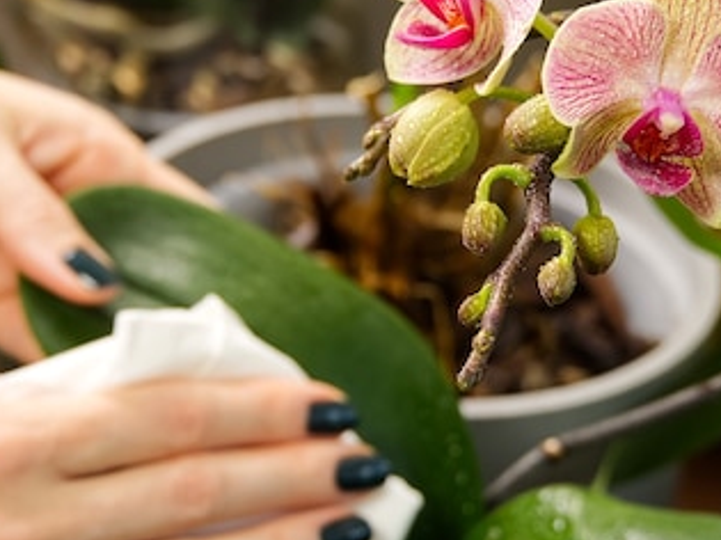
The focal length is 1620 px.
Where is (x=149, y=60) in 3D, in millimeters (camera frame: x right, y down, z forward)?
(-117, -117, 899)

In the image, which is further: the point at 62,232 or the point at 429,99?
the point at 62,232

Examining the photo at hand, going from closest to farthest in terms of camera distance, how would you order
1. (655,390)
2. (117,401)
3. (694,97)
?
(694,97), (117,401), (655,390)

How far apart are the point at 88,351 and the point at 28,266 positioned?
73mm

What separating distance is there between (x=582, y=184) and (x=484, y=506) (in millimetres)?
276

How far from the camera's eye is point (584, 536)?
0.50m

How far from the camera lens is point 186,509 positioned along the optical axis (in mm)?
523

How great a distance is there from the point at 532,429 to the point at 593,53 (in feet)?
1.23

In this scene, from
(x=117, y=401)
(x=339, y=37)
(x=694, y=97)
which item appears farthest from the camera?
(x=339, y=37)

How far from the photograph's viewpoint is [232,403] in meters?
0.52

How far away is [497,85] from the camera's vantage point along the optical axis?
283mm

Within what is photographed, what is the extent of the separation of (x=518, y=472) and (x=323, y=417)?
66 mm

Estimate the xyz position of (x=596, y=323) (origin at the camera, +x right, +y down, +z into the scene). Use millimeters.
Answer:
(107, 24, 732)

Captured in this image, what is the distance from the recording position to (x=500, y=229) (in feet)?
0.93

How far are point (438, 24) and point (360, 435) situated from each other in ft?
0.90

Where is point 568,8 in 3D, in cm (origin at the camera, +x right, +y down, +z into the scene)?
(4, -5, 32)

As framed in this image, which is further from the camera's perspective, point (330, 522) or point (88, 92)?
point (88, 92)

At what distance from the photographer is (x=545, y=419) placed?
62cm

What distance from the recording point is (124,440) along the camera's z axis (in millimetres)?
512

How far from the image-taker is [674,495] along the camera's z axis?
707 mm

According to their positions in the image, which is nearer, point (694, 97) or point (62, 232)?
point (694, 97)

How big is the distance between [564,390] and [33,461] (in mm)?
222

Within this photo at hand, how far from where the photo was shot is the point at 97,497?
1.69 ft
